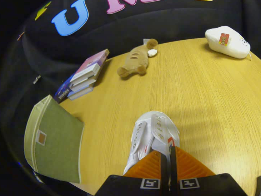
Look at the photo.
(1) Checking: how far is the white plush toy @ (x=227, y=42) from my camera right now? (in m) Answer in a sentence.
Solution: It's 0.230 metres away.
(2) Checking: how far is the brown plush toy @ (x=136, y=61) from my camera right now? (in m) Answer in a sentence.
Solution: It's 0.428 metres away.
(3) Checking: how far is the wooden table @ (x=223, y=103) from my camera right now? (in m) Answer in a sentence.
Solution: It's 0.205 metres away.
